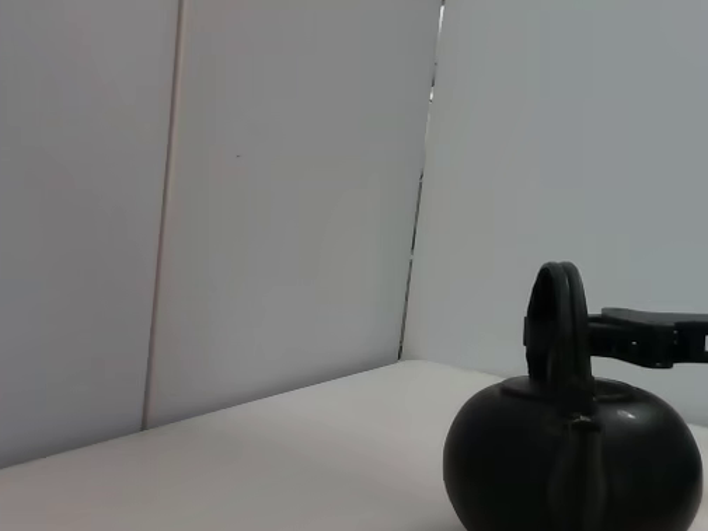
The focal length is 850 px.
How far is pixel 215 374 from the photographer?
0.70m

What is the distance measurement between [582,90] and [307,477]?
519 millimetres

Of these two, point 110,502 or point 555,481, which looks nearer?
point 555,481

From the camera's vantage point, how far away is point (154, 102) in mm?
598

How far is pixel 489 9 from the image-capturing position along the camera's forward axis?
0.93m

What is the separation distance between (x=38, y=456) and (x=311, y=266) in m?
0.32

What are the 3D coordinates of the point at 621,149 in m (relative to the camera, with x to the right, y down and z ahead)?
(0.270, -0.118, 0.867)

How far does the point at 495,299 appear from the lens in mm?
939

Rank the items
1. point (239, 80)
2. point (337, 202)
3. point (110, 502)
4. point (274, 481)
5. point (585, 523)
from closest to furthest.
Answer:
point (585, 523) → point (110, 502) → point (274, 481) → point (239, 80) → point (337, 202)

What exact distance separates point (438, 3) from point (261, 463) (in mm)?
570

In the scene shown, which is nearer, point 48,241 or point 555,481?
point 555,481

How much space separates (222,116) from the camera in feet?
2.16

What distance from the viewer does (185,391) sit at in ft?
2.21

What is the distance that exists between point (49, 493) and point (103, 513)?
42mm

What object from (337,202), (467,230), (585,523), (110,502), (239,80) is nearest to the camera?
(585,523)

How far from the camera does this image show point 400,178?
0.92 meters

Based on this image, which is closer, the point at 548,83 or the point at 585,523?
the point at 585,523

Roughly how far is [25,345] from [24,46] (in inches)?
7.18

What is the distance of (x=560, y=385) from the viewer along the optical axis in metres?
0.43

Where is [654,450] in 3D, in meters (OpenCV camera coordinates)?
(0.143, 0.089, 0.413)

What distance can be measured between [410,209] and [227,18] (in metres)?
0.37

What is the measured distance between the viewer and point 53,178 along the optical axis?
536mm

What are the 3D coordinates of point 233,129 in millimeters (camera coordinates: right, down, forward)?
(-95, -108, 673)
